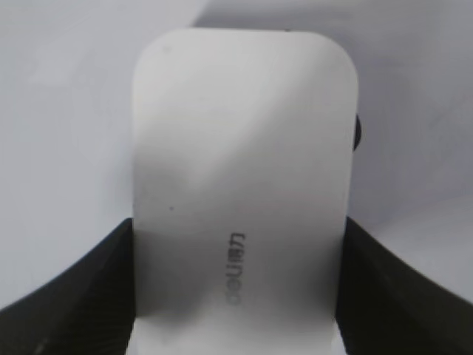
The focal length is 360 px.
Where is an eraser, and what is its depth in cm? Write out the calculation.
Location: (240, 170)
Edges: (134, 191), (348, 191)
Span in the image = 348 - 134 = 214 px
Physical span ≈ 6.0 cm
Distance = focal length · physical span / span in the image = 360 · 6.0 / 214 = 10.1 cm
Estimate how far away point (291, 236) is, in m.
0.102
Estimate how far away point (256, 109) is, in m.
0.097
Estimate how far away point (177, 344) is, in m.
0.108
